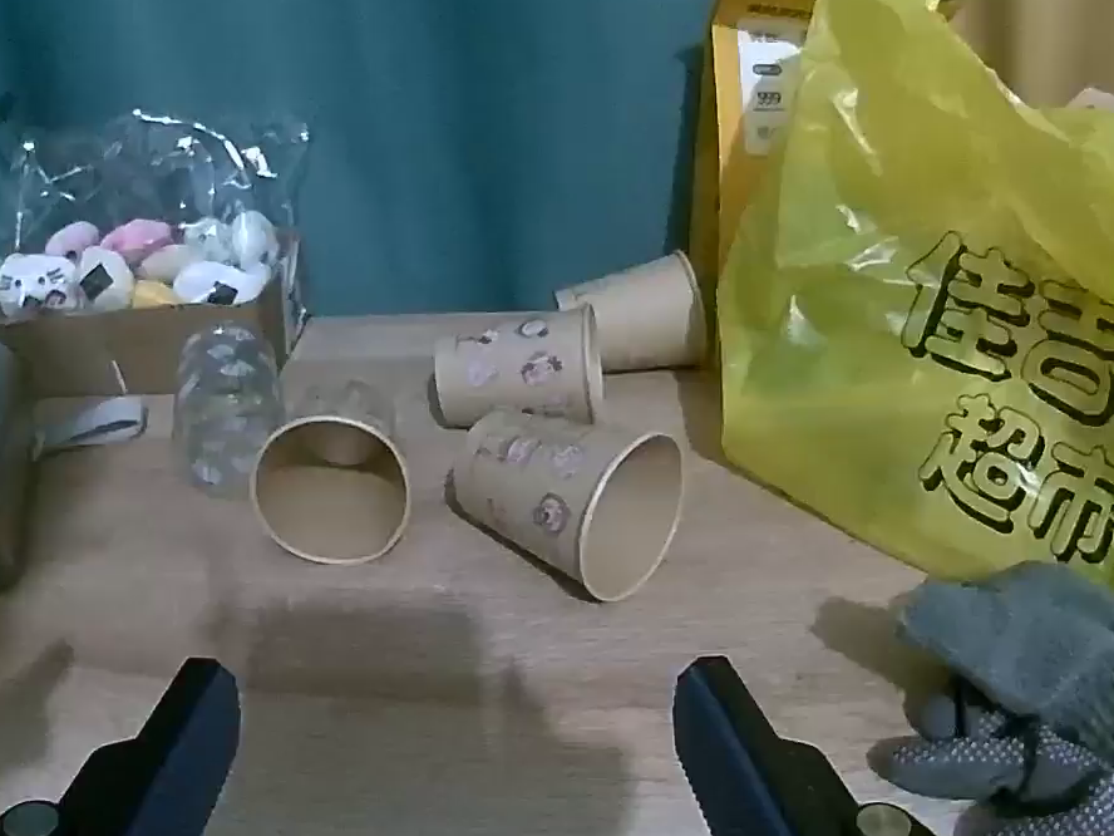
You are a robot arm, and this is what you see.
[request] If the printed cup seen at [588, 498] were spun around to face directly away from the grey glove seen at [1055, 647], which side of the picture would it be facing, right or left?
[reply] left
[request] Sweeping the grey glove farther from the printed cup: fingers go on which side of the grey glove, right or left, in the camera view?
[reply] left
